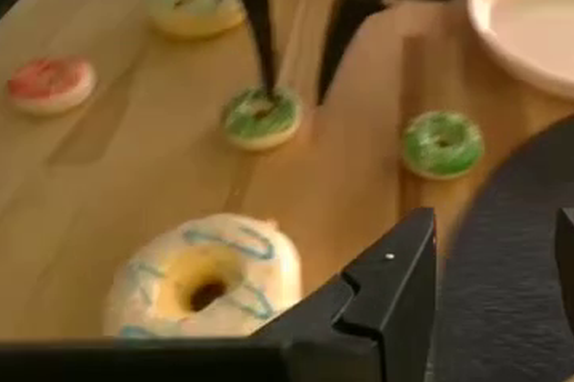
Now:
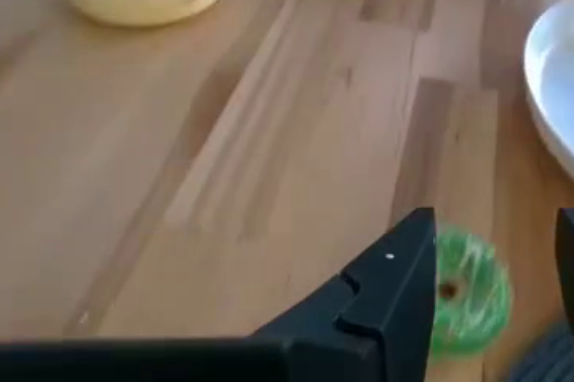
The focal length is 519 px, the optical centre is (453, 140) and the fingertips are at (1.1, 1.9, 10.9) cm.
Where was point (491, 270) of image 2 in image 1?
[466, 127]
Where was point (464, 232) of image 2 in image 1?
[444, 111]
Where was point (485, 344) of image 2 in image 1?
[468, 165]
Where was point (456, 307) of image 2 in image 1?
[447, 148]
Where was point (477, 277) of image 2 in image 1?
[457, 132]
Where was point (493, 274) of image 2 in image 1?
[468, 128]
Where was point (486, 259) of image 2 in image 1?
[461, 121]
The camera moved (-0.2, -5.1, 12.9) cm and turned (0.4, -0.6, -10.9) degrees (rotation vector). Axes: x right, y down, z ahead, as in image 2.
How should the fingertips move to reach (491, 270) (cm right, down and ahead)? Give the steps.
In image 1: (466, 127)
Lens distortion: small
Without the rotation = (466, 127) rotated by (-0.4, 0.6, 10.9) degrees = (473, 134)
Shift in y = 134 - 270 = -136 px
Pixels from centre = 134 - 140 = -6 px
Depth = (focal length · move down - pixels from centre · move ahead) / shift = (519 · (-5.1) - (-6) · 12.9) / (-136) = (-2646.9 - (-77.4)) / (-136) = -2569.5 / (-136) = 18.9 cm
Right of the camera = (x - centre x) · depth / focal length = (491 - 453) · 18.9 / 519 = 1.4 cm
Down from the camera = (y - centre y) · depth / focal length = (270 - 140) · 18.9 / 519 = 4.7 cm
From the fingertips = (right, down, depth) - fingertips = (1.4, 4.7, 18.9) - (1.1, 1.9, 10.9) = (0.3, 2.8, 8.0) cm
Between the fingers? no
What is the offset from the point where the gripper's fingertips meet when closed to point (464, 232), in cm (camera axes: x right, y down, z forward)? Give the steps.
In image 1: (444, 111)
Lens distortion: small
Without the rotation = (444, 111) rotated by (-0.4, 0.6, 10.9) degrees = (455, 114)
Shift in y = 114 - 232 = -118 px
Pixels from centre = 114 - 140 = -26 px
Depth = (focal length · move down - pixels from centre · move ahead) / shift = (519 · (-5.1) - (-26) · 12.9) / (-118) = (-2646.9 - (-335.4)) / (-118) = -2311.5 / (-118) = 19.6 cm
Right of the camera = (x - centre x) · depth / focal length = (464 - 453) · 19.6 / 519 = 0.4 cm
Down from the camera = (y - centre y) · depth / focal length = (232 - 140) · 19.6 / 519 = 3.5 cm
From the fingertips = (right, down, depth) - fingertips = (0.4, 3.5, 19.6) - (1.1, 1.9, 10.9) = (-0.7, 1.6, 8.7) cm
Between the fingers? no
